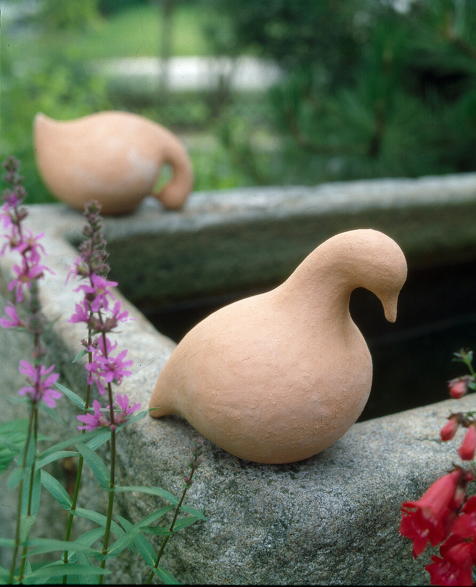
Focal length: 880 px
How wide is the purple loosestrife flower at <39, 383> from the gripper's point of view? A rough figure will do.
0.02 m.
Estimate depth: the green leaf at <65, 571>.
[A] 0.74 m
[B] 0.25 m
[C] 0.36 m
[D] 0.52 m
C
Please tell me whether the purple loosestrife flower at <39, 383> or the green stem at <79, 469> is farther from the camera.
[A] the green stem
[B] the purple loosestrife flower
A
